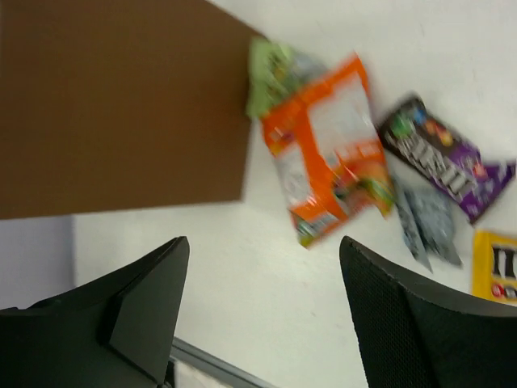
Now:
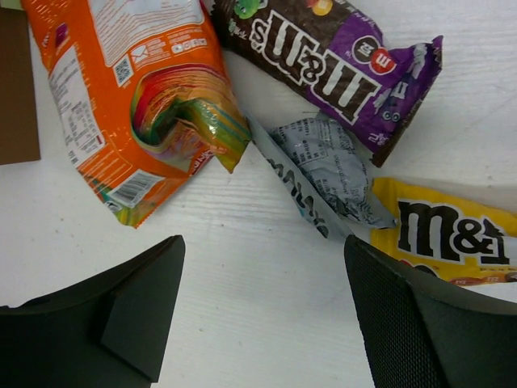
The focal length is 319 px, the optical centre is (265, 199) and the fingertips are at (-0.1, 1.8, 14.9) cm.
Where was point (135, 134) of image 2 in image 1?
[333, 193]
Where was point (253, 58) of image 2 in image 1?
[399, 156]
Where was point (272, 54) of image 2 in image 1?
[413, 157]
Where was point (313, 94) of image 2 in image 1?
[435, 182]
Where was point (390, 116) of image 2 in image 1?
[482, 200]
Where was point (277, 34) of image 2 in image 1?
[417, 147]
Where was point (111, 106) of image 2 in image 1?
[320, 177]
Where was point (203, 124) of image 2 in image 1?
[373, 191]
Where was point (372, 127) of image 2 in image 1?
[471, 205]
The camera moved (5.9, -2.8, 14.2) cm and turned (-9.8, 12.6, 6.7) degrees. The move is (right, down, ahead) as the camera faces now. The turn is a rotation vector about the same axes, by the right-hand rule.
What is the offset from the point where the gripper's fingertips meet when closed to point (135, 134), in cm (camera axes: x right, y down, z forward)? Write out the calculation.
In image 1: (333, 193)
Lens distortion: small
Corrected for the turn = (333, 193) rotated by (9.8, -12.6, -6.7) degrees = (258, 134)
Disparity in x = 258 - 135 = 123 px
Pixels from centre = 258 - 265 = -7 px
Depth = (focal length * move right - pixels from centre * move ahead) / disparity = (319 * 5.9 - (-7) * 14.2) / 123 = (1882.1 - (-99.4)) / 123 = 1981.5 / 123 = 16.1 cm
Right of the camera = (x - centre x) * depth / focal length = (135 - 265) * 16.1 / 319 = -6.6 cm
Down from the camera = (y - centre y) * depth / focal length = (134 - 199) * 16.1 / 319 = -3.3 cm
From the fingertips = (right, down, depth) - fingertips = (-6.6, -3.3, 16.1) - (-0.1, 1.8, 14.9) = (-6.5, -5.1, 1.2) cm
Is that point where the fingertips would close? no
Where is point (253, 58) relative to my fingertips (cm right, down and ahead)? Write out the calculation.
In image 1: (399, 156)
Lens distortion: too large to triangulate
Estimated depth ~ 17.0 cm
Right of the camera = (x - centre x) * depth / focal length = (253 - 265) * 17.0 / 319 = -0.6 cm
Down from the camera = (y - centre y) * depth / focal length = (58 - 199) * 17.0 / 319 = -7.5 cm
From the fingertips = (right, down, depth) - fingertips = (-0.6, -7.5, 17.0) - (-0.1, 1.8, 14.9) = (-0.5, -9.3, 2.1) cm
Is that point where the fingertips would close? no
